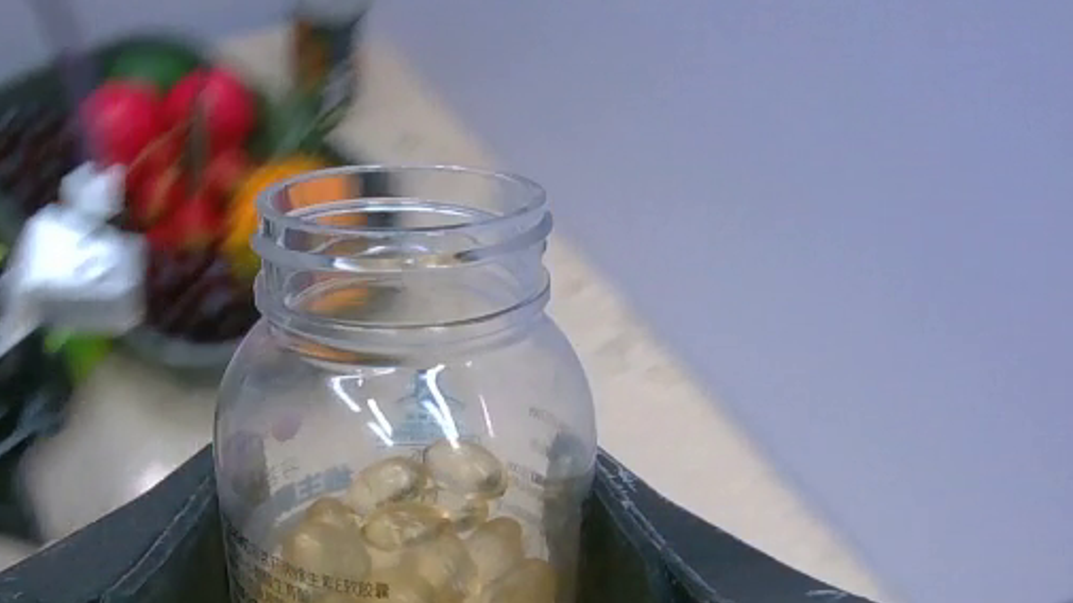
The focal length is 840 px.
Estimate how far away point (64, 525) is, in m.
0.543
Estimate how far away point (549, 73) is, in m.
0.748
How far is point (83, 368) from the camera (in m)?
0.600
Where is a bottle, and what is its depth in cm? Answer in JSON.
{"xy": [404, 446], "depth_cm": 9.2}
